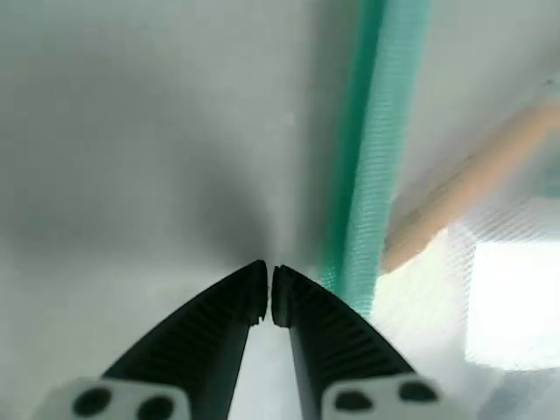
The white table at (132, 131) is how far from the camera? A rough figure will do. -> around 125 mm
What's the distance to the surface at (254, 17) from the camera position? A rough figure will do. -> around 123 mm
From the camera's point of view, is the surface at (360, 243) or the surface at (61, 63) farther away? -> the surface at (360, 243)
